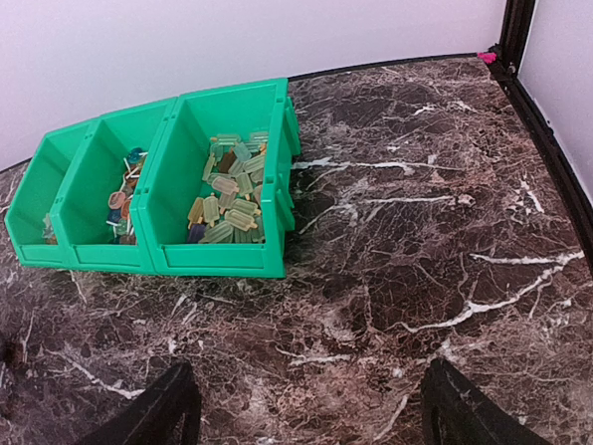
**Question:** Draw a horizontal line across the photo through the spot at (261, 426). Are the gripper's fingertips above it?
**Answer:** Yes

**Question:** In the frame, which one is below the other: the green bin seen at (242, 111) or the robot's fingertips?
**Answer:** The robot's fingertips

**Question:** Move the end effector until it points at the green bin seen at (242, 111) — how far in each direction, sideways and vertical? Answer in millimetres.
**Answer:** Left: 72 mm; up: 30 mm

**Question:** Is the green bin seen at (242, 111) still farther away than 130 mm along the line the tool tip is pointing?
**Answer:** Yes

